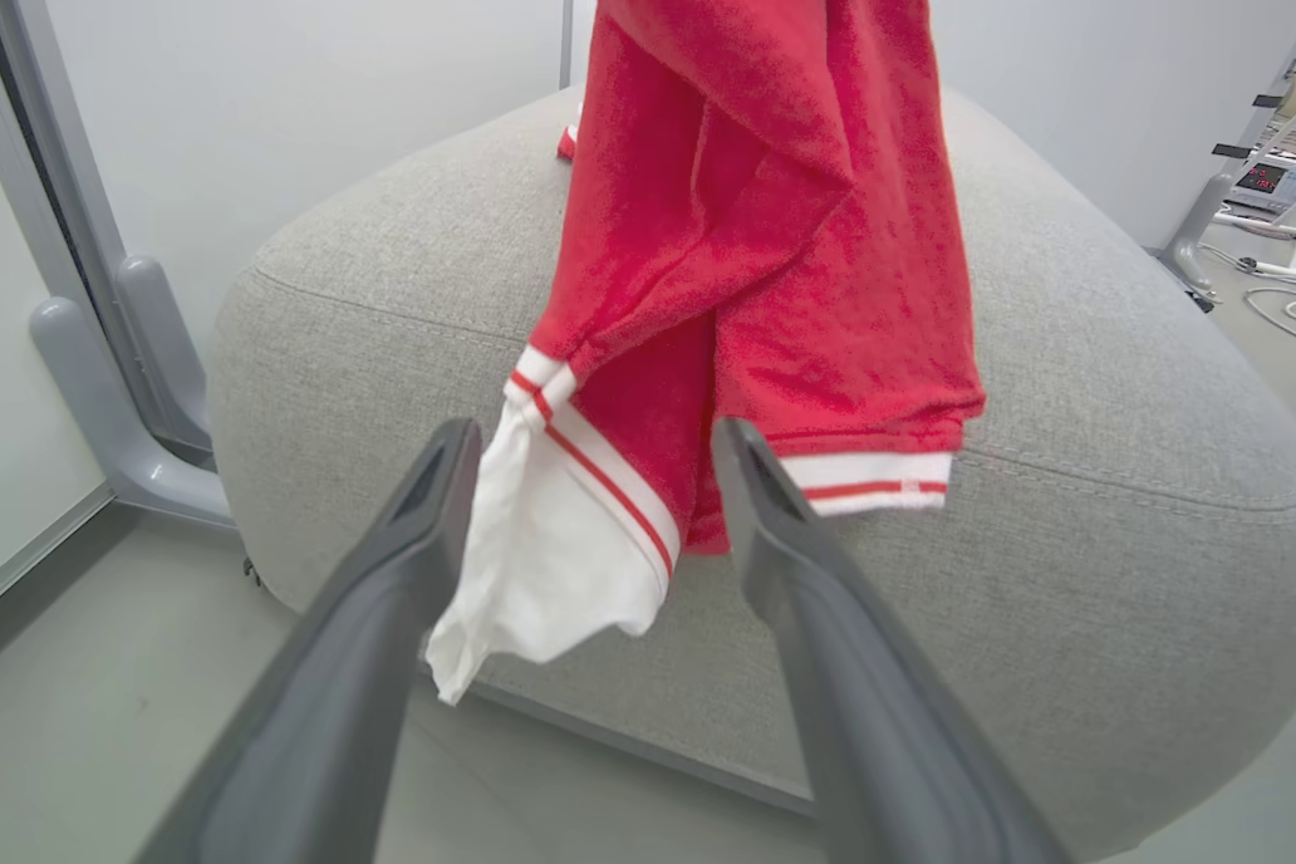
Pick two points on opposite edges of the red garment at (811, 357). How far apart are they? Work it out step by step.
True size ≈ 13.0 cm
Edge pixels: (550, 298), (982, 396)
Apparent size = √((982 - 550)² + (396 - 298)²) = 443 px
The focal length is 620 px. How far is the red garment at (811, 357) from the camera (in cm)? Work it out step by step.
Distance = focal length · true size / apparent size = 620 · 13.0 / 443 = 18.2 cm
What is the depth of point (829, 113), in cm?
14.5
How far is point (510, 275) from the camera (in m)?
0.279
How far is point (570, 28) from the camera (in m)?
1.339
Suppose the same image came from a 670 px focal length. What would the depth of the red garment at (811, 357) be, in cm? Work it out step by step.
Distance = focal length · true size / apparent size = 670 · 13.0 / 443 = 19.7 cm
